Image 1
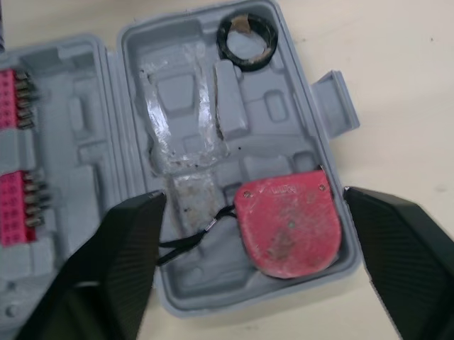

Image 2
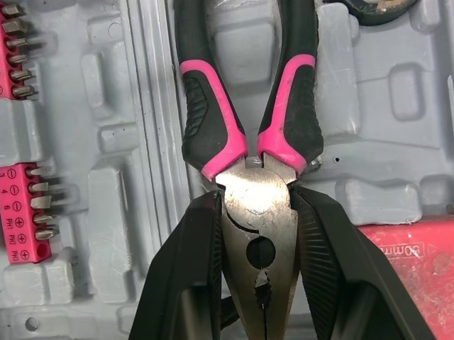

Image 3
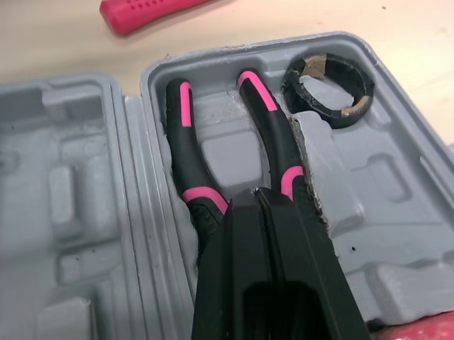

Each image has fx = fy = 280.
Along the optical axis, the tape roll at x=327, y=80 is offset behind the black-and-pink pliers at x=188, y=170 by 36 mm.
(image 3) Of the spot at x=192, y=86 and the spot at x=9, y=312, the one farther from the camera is the spot at x=192, y=86.
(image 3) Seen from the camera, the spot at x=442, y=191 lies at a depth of 115 mm.
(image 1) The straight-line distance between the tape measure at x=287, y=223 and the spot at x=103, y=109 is 141 mm.
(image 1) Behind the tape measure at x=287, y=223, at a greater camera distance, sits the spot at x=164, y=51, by 48 mm.
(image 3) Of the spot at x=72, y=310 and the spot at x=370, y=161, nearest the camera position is the spot at x=72, y=310.
